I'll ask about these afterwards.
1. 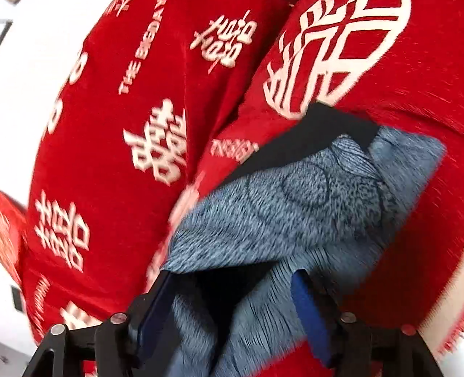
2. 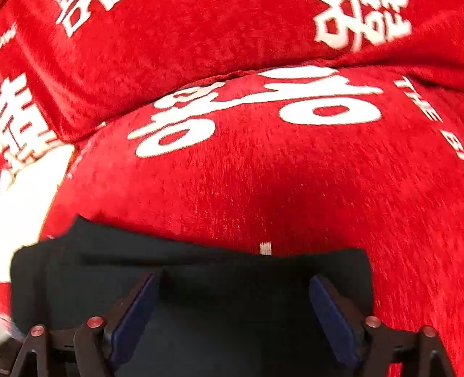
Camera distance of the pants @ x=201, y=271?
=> 0.134 m
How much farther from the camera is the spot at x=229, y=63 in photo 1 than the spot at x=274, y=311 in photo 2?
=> 0.334 m
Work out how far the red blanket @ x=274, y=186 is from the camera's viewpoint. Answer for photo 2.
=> 0.185 m
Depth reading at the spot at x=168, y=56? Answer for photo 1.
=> 0.466 m
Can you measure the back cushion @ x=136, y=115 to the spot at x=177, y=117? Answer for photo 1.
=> 0.109 m
